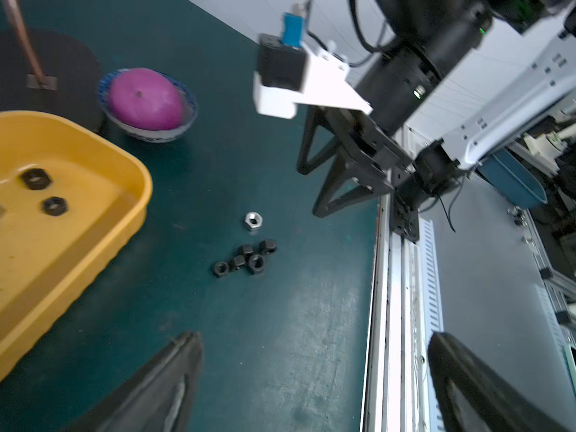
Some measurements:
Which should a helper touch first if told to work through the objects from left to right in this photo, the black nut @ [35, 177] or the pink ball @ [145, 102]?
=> the black nut
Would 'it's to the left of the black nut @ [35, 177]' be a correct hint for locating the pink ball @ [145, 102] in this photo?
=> no
